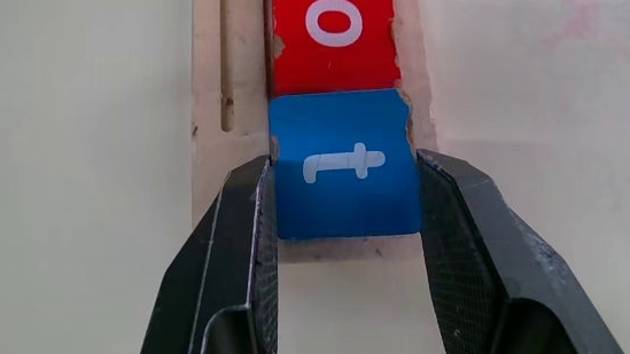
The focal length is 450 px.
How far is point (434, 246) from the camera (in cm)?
8.3
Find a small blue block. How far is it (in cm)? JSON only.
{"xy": [345, 164], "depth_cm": 9.6}
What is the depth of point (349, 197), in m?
0.095
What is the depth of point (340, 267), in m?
0.102
